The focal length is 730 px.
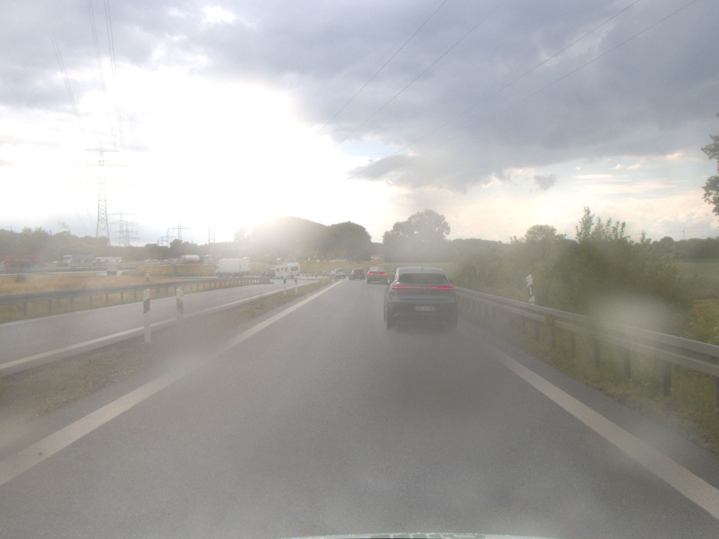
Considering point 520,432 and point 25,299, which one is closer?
point 520,432

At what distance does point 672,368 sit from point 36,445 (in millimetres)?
6924

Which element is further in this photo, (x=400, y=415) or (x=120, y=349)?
(x=120, y=349)

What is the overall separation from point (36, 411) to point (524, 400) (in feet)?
18.0

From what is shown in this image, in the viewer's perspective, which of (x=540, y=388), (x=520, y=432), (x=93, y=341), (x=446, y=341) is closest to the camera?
(x=520, y=432)

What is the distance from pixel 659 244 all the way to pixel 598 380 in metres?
8.16

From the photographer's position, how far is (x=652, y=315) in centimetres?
1545

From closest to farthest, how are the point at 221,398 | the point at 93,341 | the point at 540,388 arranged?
the point at 221,398 < the point at 540,388 < the point at 93,341

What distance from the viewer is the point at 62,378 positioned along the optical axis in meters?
9.98

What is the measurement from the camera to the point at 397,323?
16754 mm

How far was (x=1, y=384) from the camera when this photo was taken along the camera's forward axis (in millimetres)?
9233

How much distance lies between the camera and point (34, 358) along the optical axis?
12641 millimetres

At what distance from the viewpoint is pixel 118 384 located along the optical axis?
372 inches

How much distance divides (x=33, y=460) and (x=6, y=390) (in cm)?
356

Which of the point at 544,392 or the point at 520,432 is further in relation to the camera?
the point at 544,392

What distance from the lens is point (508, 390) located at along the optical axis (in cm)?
916

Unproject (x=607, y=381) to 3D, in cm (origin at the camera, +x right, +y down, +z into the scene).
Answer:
(337, 145, 975)

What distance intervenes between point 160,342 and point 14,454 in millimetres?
9132

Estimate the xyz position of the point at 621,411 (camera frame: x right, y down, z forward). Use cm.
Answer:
(283, 146, 774)

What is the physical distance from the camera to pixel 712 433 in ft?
21.8

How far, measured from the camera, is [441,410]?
791 cm

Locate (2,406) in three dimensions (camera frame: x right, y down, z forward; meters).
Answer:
(-4.13, 1.51, 8.60)

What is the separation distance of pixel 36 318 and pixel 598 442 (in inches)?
909
